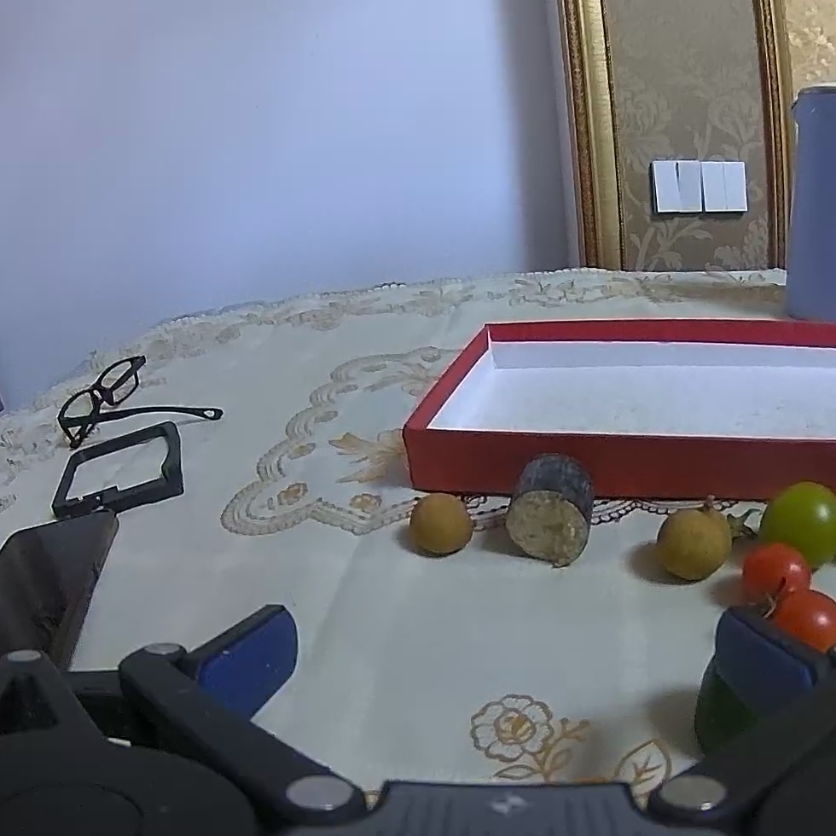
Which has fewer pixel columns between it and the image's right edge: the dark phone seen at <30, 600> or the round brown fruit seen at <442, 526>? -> the round brown fruit
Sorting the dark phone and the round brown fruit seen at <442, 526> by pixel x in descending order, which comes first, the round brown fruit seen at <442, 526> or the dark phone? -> the round brown fruit
